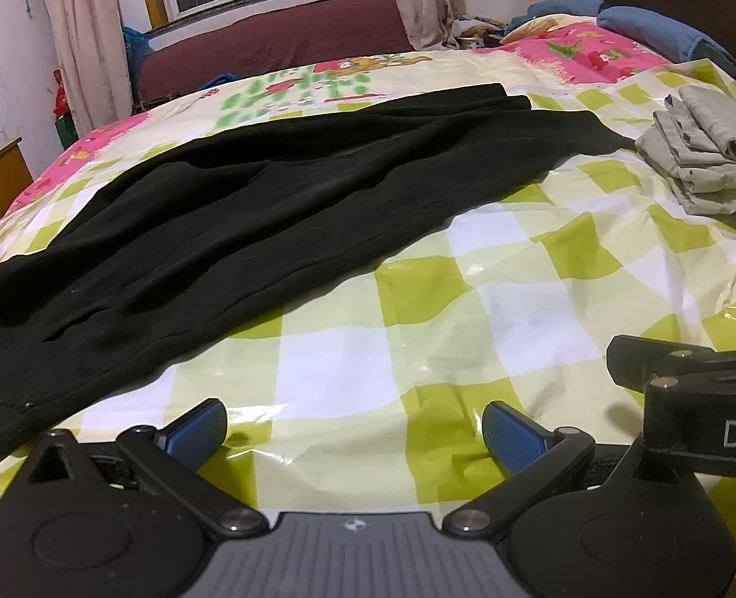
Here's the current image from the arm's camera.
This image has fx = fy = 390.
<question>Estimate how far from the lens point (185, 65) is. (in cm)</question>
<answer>It's roughly 170.9 cm from the lens.</answer>
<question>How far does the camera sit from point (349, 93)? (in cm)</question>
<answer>64.9 cm.</answer>
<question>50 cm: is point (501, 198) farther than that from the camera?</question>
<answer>no</answer>
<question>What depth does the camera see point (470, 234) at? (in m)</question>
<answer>The depth is 0.249 m.</answer>
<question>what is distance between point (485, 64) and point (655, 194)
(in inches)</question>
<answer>Just about 25.4 in.</answer>
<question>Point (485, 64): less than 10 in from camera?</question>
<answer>no</answer>
